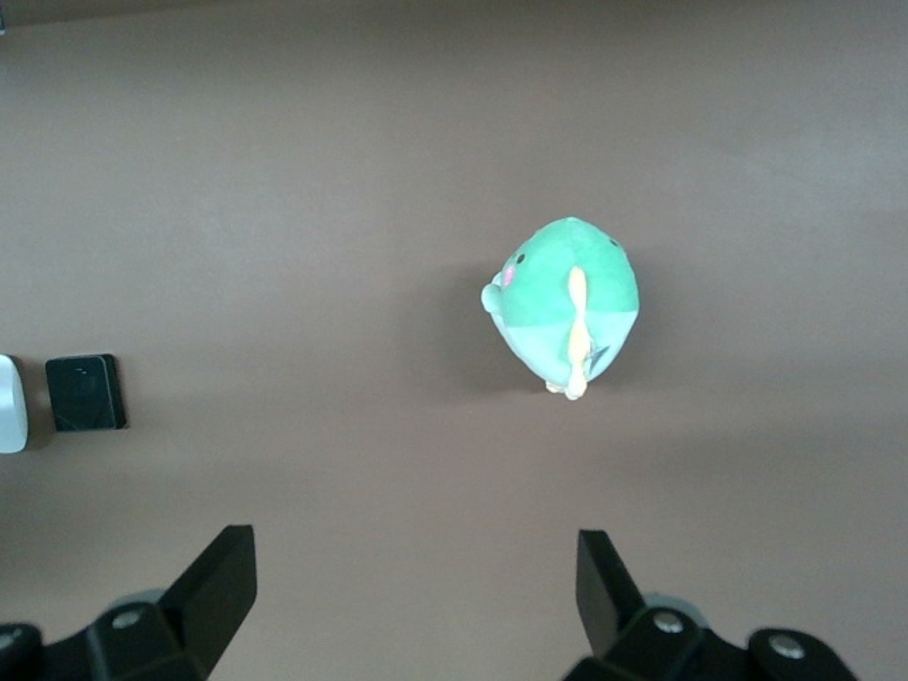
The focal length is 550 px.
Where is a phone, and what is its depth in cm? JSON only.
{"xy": [85, 392], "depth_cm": 60.1}
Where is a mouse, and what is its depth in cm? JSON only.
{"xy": [12, 405], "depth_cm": 59.7}
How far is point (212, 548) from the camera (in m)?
0.135
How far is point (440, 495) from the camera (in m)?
0.597
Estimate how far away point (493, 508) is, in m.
0.595
